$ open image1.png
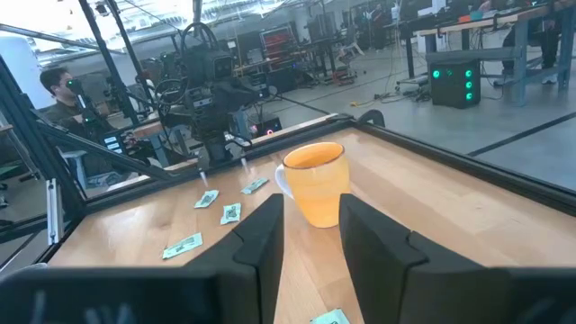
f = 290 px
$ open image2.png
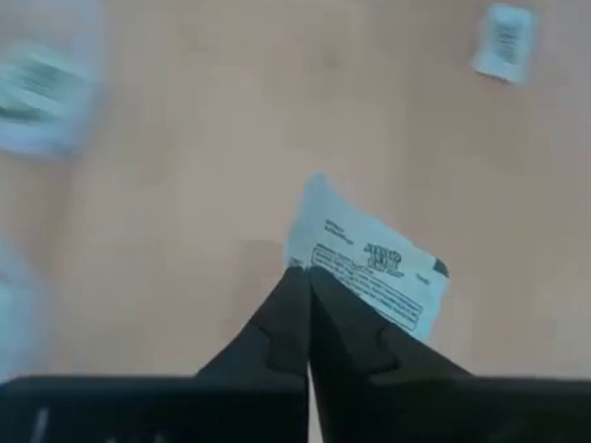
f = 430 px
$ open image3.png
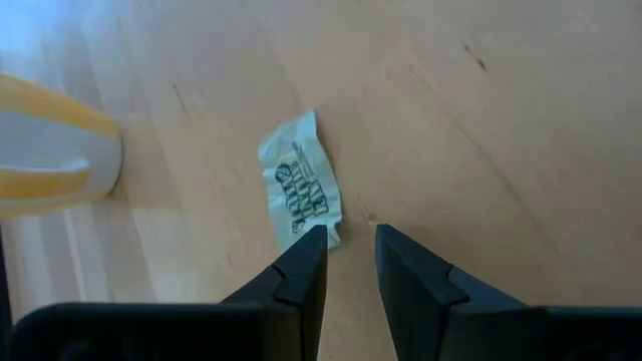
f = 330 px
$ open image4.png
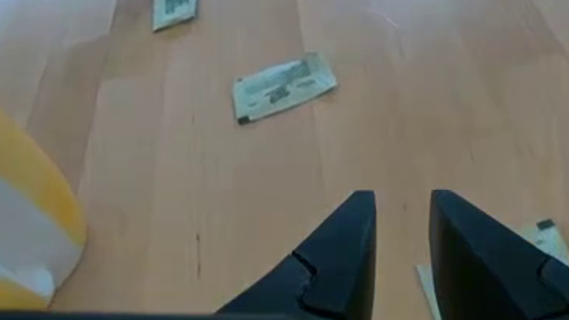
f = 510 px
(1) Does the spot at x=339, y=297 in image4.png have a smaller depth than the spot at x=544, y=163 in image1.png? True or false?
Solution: True.
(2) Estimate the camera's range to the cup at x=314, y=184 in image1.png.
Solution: 37.6 cm.
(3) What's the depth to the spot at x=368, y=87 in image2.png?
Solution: 26.3 cm.
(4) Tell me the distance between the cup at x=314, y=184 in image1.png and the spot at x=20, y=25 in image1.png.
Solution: 395.8 cm.
